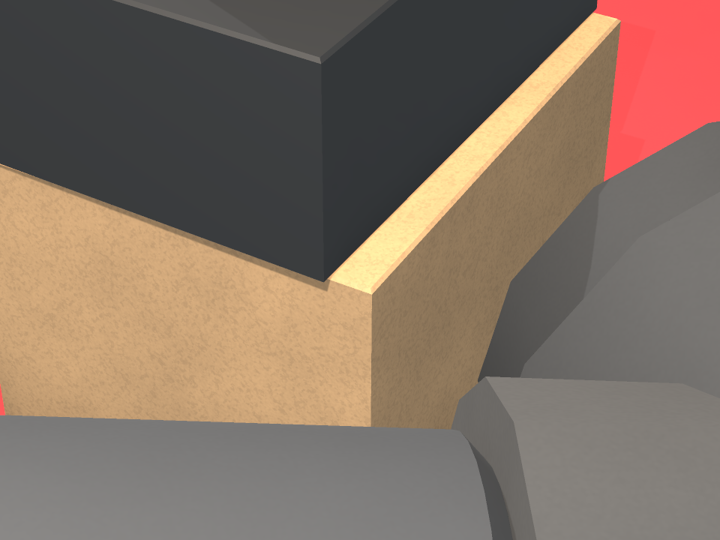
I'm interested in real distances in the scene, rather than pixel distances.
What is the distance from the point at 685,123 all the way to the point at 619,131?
23mm

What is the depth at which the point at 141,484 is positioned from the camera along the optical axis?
181 millimetres

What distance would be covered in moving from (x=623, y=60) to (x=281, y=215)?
28.7 cm

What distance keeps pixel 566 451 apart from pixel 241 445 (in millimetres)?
36

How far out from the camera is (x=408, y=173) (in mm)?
376

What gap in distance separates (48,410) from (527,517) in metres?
0.28

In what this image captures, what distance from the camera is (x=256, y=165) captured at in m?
0.35

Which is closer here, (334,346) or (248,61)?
(248,61)

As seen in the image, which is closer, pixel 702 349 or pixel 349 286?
pixel 702 349

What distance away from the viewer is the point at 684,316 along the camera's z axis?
210 mm

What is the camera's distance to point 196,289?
1.253 feet

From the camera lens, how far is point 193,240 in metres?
0.37

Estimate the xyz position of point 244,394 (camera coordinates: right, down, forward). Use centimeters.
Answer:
(-2.6, 2.8, 39.3)

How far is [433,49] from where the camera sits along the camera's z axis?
1.203ft

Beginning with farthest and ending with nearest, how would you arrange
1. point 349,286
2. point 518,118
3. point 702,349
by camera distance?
point 518,118
point 349,286
point 702,349

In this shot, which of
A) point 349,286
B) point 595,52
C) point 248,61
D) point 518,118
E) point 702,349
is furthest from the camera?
point 595,52

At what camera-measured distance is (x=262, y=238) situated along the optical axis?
1.175ft

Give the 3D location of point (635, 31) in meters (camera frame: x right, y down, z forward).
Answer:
(0.101, -0.087, 0.626)

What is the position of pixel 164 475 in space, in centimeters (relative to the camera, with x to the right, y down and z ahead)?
(-2.1, 2.2, 18.2)

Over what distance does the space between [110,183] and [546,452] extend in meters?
0.21

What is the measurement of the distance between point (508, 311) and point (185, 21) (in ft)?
0.28

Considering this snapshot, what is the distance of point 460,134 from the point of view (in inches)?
15.54

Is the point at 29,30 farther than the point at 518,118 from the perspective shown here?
No
